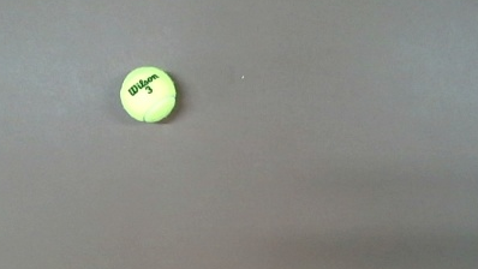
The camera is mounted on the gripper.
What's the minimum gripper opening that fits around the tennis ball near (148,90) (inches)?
2.7 inches

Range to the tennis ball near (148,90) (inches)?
22.1 inches

